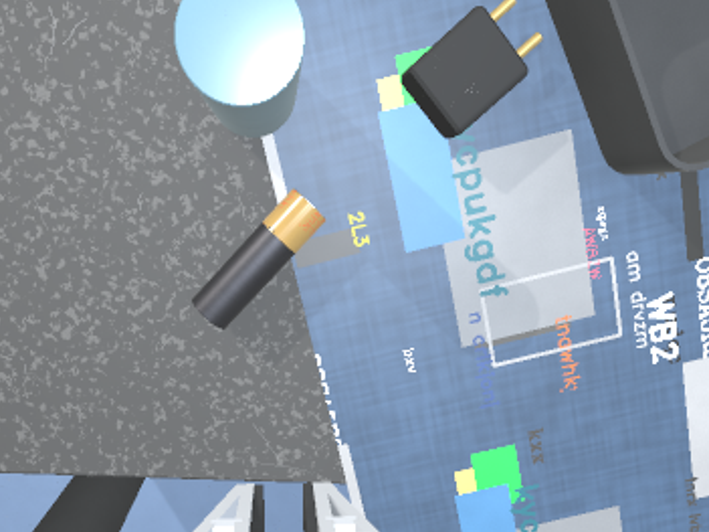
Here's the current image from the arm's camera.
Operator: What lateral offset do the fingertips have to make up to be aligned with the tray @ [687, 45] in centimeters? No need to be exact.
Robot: 18 centimetres to the right
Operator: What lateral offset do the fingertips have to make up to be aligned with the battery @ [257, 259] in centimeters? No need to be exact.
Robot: 1 centimetre to the left
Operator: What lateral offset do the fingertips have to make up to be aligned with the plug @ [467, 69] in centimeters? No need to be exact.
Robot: 8 centimetres to the right
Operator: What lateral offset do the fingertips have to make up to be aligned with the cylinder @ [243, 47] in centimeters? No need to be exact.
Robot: 1 centimetre to the left
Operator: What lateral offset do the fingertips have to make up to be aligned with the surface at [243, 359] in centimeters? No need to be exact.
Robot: 2 centimetres to the left
